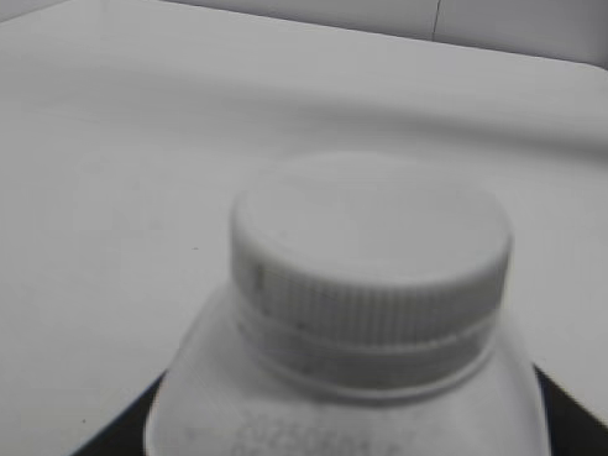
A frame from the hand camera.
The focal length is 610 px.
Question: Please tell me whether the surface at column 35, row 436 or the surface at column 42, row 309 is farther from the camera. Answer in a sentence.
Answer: The surface at column 42, row 309 is farther.

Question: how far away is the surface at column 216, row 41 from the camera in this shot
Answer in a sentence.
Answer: It's 563 mm away.

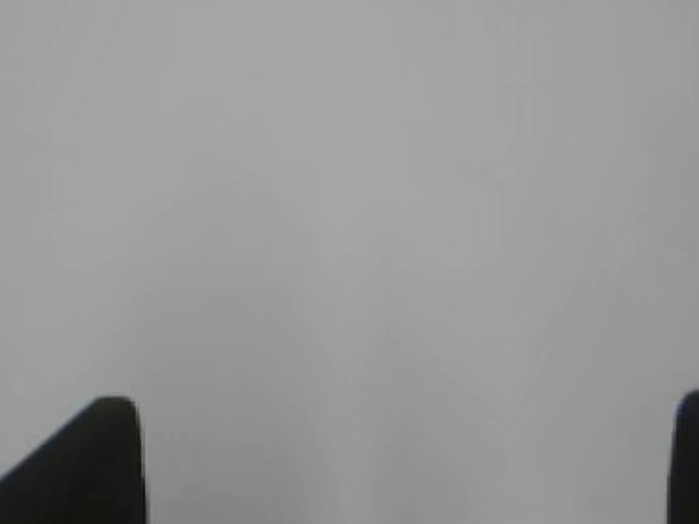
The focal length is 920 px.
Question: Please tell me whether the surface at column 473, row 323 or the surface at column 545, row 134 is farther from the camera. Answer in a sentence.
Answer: The surface at column 545, row 134 is farther.

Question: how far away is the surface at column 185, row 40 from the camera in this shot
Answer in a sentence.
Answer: It's 558 mm away.

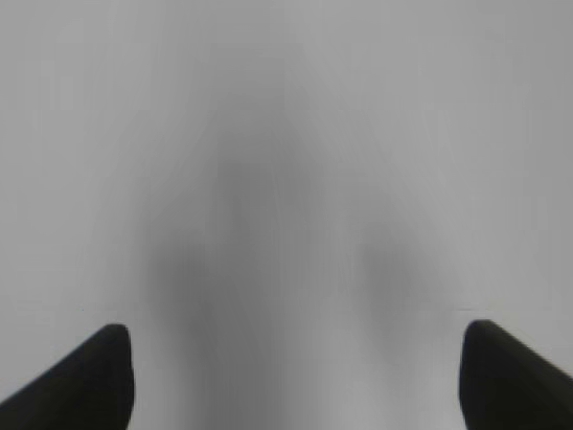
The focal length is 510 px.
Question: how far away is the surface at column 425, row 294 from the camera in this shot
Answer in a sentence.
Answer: It's 236 mm away.

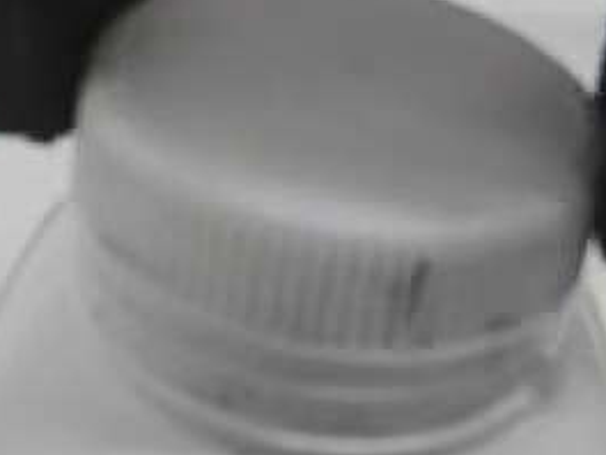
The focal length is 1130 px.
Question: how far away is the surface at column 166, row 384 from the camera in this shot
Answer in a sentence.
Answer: It's 81 mm away.

